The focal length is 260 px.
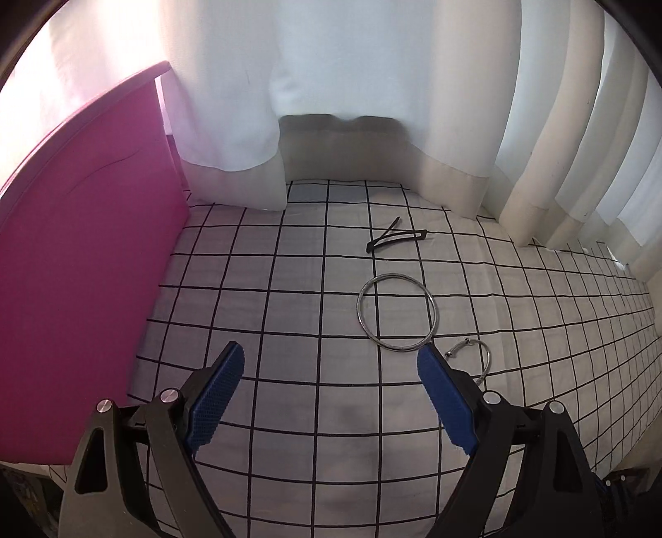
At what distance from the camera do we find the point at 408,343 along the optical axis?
7.71 inches

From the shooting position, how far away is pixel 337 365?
7.31 inches

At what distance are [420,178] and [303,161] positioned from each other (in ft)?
0.464

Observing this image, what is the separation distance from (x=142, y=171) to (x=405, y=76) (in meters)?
0.262

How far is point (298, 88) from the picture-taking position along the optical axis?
0.694 feet

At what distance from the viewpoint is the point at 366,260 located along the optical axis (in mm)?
238

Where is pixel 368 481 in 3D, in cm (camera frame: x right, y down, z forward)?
(2.6, 14.6, 13.7)

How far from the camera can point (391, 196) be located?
290 mm

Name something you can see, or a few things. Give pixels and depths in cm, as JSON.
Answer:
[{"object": "white curtains", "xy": [372, 83], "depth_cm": 20.4}, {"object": "checked counter", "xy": [290, 290], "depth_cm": 22.0}]

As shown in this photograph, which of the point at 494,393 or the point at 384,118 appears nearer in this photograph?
the point at 494,393

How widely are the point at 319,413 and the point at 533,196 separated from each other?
0.965ft

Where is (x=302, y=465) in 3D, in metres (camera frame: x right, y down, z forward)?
(-0.021, 0.134, 0.143)

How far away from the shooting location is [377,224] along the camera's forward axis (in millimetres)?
263

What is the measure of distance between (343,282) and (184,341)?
0.152 metres

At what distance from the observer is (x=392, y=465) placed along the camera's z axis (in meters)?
0.143

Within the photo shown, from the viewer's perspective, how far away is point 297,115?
23.7 centimetres

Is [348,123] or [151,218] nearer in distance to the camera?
[151,218]

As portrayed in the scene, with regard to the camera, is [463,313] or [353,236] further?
[353,236]
